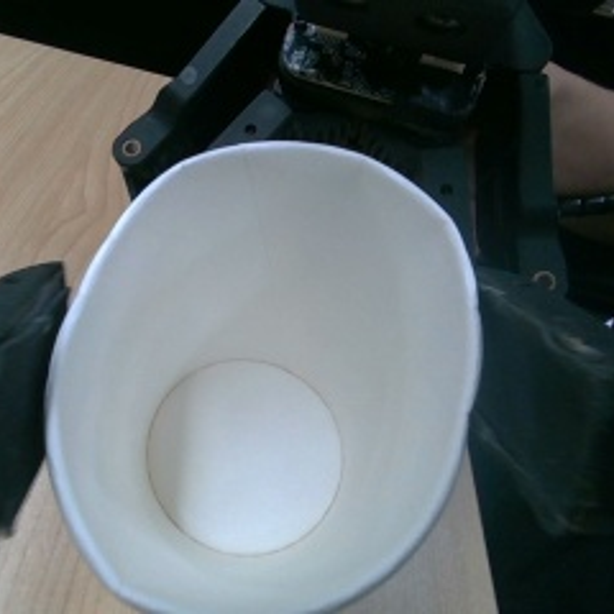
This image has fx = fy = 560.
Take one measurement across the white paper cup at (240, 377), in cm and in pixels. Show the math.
Physical span: about 6.7 cm
Edges: (52, 377), (477, 377)
Span in the image = 477 - 52 = 425 px
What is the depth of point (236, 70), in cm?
14.7
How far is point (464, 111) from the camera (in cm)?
13.1
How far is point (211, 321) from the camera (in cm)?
12.3
